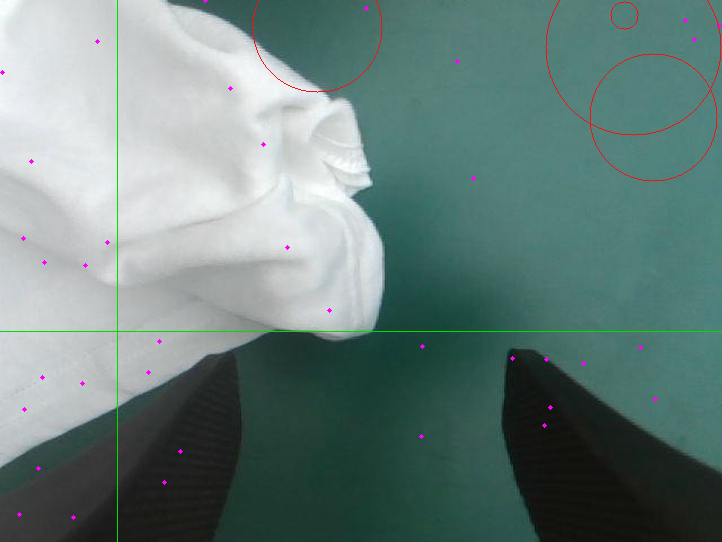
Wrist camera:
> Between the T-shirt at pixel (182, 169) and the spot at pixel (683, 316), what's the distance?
149 millimetres.
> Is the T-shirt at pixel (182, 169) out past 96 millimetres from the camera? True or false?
True.
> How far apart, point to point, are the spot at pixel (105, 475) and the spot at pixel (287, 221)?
73 millimetres.
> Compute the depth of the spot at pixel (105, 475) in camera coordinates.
75 millimetres.
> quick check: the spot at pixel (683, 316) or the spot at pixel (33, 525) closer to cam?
The spot at pixel (33, 525).
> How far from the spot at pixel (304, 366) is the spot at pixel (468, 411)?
53 millimetres.
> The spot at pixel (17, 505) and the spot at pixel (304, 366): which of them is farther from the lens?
The spot at pixel (304, 366).
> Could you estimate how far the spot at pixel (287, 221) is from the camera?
136 millimetres.
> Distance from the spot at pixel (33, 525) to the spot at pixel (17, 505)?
7 millimetres.
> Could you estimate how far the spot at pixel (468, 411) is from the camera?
172 millimetres.
